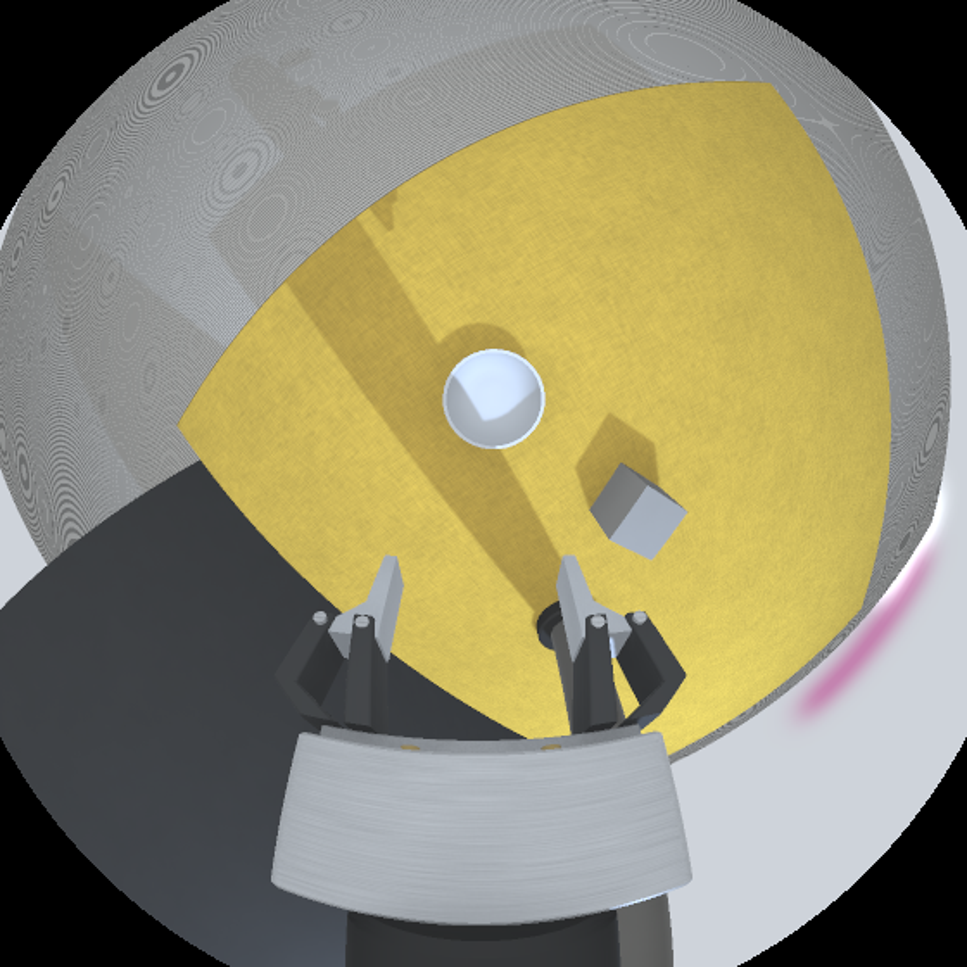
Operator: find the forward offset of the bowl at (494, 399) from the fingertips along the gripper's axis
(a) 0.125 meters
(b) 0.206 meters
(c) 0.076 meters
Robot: b
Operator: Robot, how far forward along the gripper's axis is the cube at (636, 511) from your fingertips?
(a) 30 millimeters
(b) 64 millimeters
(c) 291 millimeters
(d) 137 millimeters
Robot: d
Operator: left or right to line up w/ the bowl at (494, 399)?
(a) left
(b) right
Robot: b
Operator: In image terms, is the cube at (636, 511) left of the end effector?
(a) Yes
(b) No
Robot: b
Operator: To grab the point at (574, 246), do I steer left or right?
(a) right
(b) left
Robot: a
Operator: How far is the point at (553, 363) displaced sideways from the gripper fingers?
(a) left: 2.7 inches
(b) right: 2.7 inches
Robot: b
